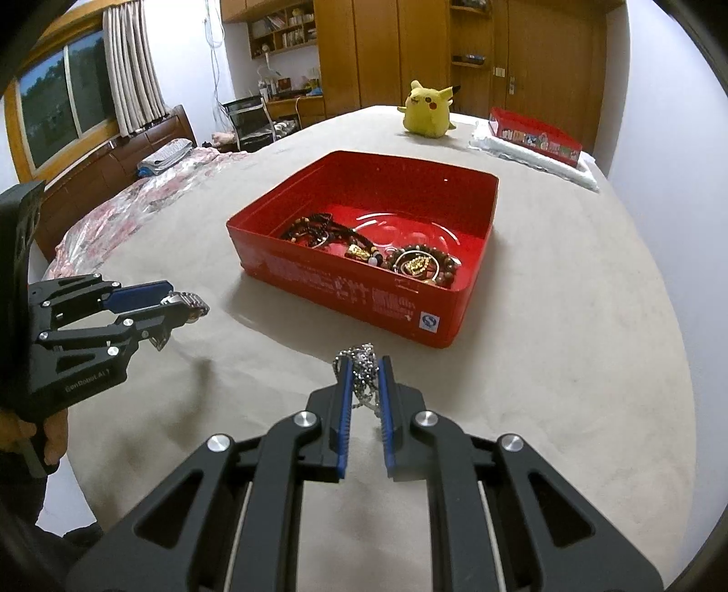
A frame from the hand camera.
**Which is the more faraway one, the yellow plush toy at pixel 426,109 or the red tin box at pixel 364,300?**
yellow plush toy

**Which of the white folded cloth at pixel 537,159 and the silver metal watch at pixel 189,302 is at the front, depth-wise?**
silver metal watch

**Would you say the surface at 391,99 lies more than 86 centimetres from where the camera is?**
yes

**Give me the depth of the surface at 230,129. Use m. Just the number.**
2.355

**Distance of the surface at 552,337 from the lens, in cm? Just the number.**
22.1

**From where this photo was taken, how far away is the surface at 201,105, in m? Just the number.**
1.979

